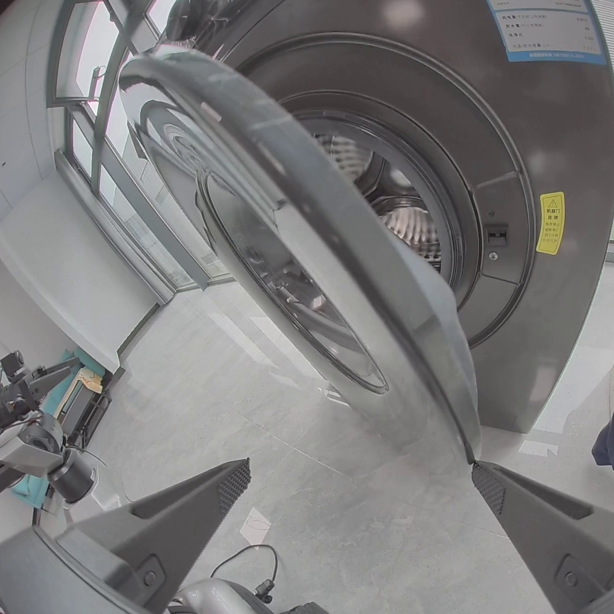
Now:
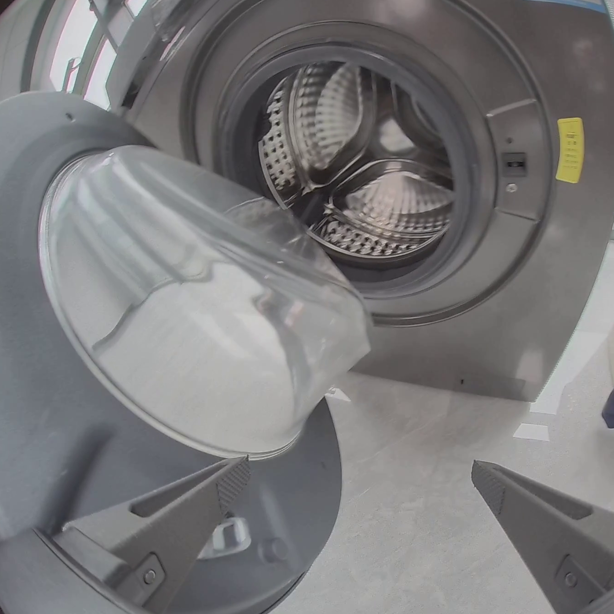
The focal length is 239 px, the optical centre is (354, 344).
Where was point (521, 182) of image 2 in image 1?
[503, 251]
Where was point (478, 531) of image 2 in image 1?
[461, 551]
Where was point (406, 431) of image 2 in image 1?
[403, 452]
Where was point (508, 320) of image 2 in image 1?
[495, 365]
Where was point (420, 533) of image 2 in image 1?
[407, 548]
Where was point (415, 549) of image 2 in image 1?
[401, 562]
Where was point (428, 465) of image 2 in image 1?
[420, 486]
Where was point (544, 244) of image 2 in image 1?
[525, 305]
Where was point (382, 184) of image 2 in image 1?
[390, 218]
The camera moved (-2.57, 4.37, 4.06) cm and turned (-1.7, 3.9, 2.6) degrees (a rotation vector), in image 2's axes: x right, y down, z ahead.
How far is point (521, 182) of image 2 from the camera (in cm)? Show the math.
In image 1: (503, 251)
Lens distortion: too large to triangulate
Estimated depth: about 15.5 cm
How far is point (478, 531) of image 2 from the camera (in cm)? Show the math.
In image 1: (461, 551)
Lens distortion: too large to triangulate
Estimated depth: about 34.2 cm
